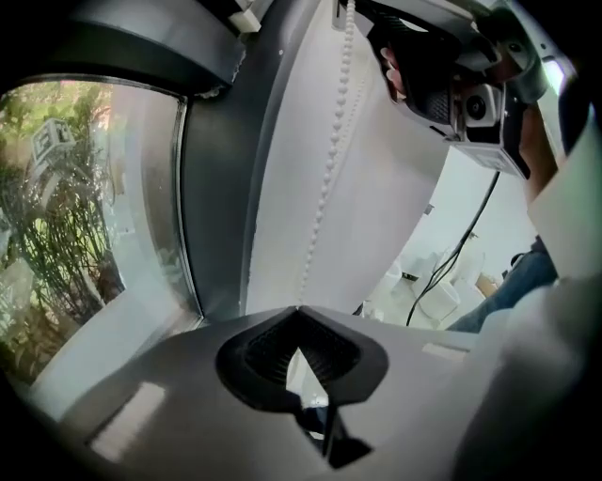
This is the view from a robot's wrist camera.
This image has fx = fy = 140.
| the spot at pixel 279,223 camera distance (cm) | 21.5 |
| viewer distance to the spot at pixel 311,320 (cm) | 8.5 |
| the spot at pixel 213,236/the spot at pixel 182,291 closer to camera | spot at pixel 213,236 |
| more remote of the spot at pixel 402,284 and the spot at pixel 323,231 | spot at pixel 402,284 |
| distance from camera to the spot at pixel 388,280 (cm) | 124.3 |
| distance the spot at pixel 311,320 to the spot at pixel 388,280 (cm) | 150.0 |
